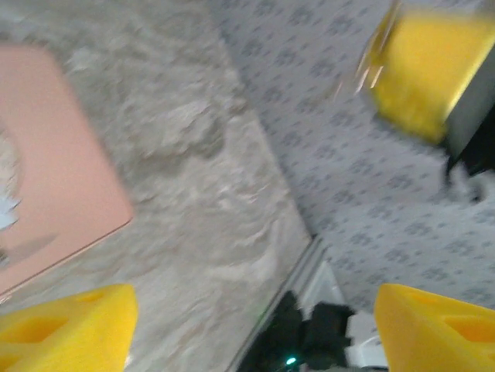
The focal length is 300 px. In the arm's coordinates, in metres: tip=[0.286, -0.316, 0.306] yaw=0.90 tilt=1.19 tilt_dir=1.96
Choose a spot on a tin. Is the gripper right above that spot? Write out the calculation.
Tin: pixel (6, 167)
Where the gripper would land: left of the picture
Error right in the picture ≈ -0.049 m, ignoring height (the point only appears right of the landing spot because of the viewpoint)
Error up in the picture ≈ 0.105 m
Picture right, in the arm's axes = (cos(yaw), sin(yaw)) = (cos(0.90), sin(0.90)) = (0.622, 0.783)
Picture up, in the arm's axes = (-sin(yaw), cos(yaw)) = (-0.783, 0.622)
Move = error right × picture right + error up × picture up = -0.049 × (0.622, 0.783) + 0.105 × (-0.783, 0.622) = (-0.113, 0.027) m
New position = tip + move = (0.286, -0.316) + (-0.113, 0.027) = (0.173, -0.289) m
Distance to move = √((-0.113)² + 0.027²) = 0.116 m
Lined up (within 0.02 m)? 0.116 ≥ 0.02, so no
